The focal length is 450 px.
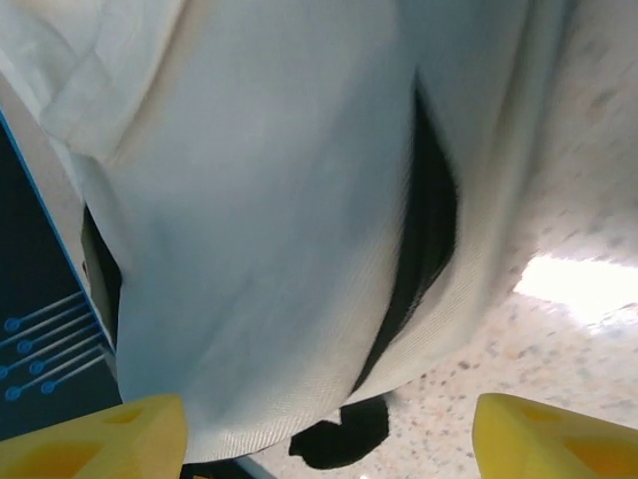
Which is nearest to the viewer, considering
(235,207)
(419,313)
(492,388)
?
(419,313)

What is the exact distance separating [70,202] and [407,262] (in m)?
0.454

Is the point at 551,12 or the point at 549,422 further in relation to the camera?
the point at 551,12

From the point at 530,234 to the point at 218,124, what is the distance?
0.415ft

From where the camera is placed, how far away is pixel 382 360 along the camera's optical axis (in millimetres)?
130

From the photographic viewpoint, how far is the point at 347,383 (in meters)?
0.128

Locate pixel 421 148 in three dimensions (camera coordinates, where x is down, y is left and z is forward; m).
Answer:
(-0.022, -0.025, 0.112)

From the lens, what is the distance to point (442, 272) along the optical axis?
12.0 cm

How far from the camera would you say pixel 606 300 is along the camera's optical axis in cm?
11.7

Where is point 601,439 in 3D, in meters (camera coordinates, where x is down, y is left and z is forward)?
(0.032, -0.045, 0.069)

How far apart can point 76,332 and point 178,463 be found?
0.678 meters

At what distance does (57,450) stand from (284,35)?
126 millimetres

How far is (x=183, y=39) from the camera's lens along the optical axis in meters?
0.180

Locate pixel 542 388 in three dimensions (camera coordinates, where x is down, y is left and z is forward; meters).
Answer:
(0.048, -0.072, 0.143)

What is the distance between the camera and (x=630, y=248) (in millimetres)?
108

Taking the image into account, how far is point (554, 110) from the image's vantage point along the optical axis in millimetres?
108

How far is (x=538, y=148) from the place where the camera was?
114mm

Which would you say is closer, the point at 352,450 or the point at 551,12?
the point at 551,12

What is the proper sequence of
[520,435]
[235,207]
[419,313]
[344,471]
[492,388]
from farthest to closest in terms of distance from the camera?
[344,471], [235,207], [492,388], [419,313], [520,435]

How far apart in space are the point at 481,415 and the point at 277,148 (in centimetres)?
11.3

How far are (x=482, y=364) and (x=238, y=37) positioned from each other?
0.144m

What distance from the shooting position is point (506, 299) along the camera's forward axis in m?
0.139
